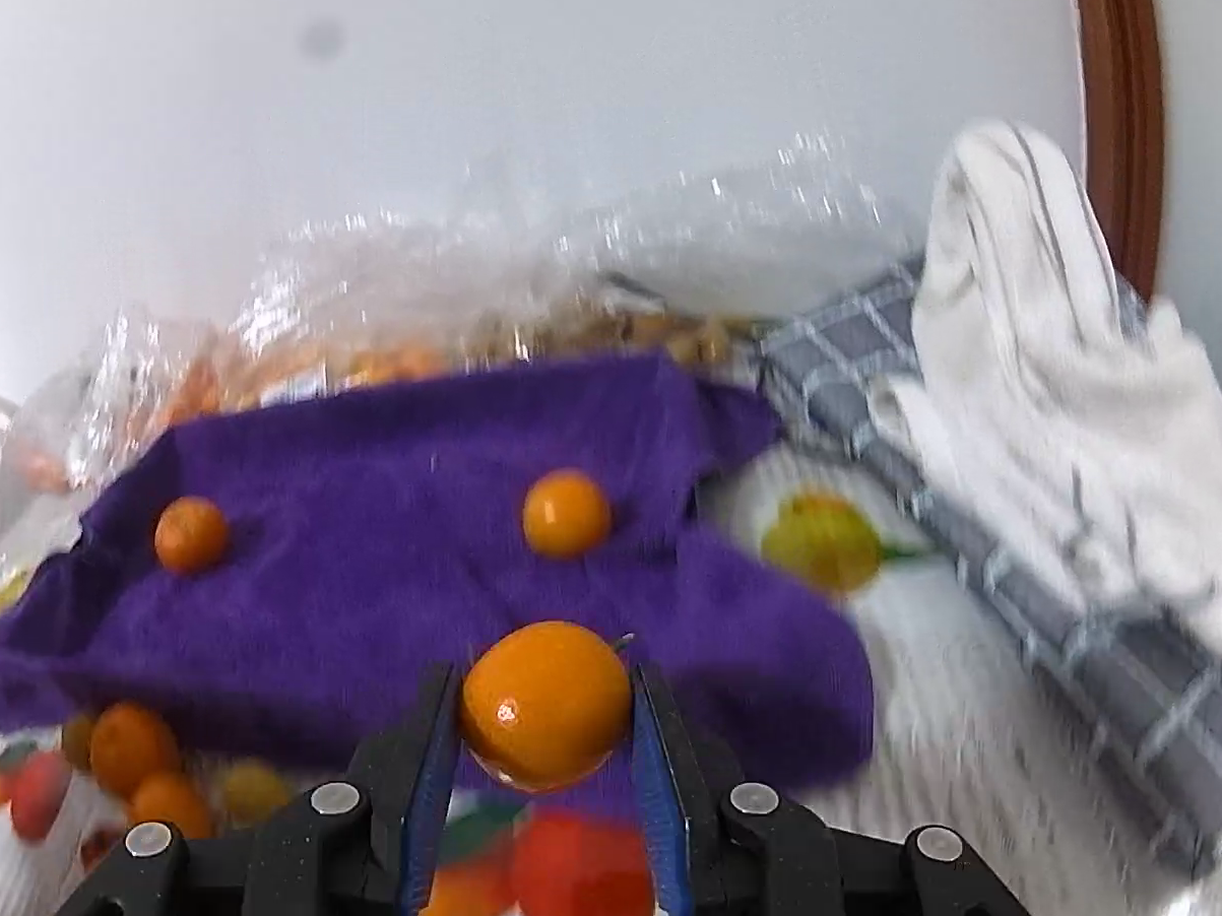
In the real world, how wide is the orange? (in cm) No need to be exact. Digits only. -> 3
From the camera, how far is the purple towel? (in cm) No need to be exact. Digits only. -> 25
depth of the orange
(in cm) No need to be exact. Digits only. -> 10
